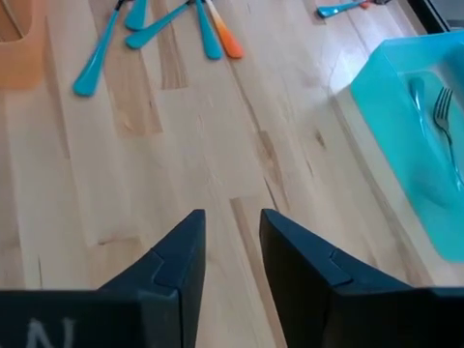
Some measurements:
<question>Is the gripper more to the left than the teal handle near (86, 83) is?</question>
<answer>No</answer>
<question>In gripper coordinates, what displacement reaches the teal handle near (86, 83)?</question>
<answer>12.9 centimeters left, then 2.9 centimeters up, then 22.0 centimeters forward</answer>
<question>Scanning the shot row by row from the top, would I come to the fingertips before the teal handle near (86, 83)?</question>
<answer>No</answer>
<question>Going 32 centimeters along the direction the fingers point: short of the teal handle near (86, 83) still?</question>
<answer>No</answer>
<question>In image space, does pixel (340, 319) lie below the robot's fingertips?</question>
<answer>Yes</answer>
